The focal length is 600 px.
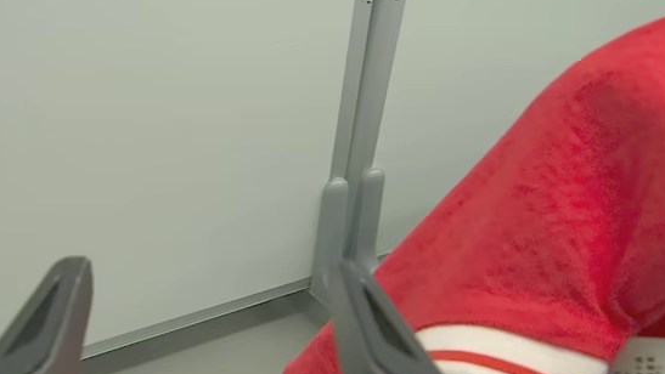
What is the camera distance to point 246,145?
73.0cm

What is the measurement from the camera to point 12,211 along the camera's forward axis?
0.56 m

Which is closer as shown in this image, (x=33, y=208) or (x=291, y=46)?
(x=33, y=208)

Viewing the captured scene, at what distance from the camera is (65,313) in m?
0.09

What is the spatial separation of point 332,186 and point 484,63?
0.942 ft

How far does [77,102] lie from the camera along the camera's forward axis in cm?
57.4

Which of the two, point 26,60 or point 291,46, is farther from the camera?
point 291,46

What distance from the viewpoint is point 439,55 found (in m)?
0.88

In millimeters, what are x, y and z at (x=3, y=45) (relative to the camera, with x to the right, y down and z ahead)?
(-294, -133, 511)

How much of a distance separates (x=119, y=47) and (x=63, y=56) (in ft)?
0.19

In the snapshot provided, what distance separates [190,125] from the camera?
67.0 centimetres

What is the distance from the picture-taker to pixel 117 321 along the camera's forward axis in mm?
697

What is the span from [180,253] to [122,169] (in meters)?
0.14

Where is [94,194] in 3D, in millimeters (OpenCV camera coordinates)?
(-257, 4, 620)

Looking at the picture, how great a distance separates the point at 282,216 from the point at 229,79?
0.21m

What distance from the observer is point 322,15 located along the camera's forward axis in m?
0.74

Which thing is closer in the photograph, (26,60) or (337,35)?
(26,60)

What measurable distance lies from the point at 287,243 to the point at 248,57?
270 millimetres

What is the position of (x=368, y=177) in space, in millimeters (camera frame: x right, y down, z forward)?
(49, -11, 883)

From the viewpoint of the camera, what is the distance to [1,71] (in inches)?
20.35

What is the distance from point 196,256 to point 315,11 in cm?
32.1
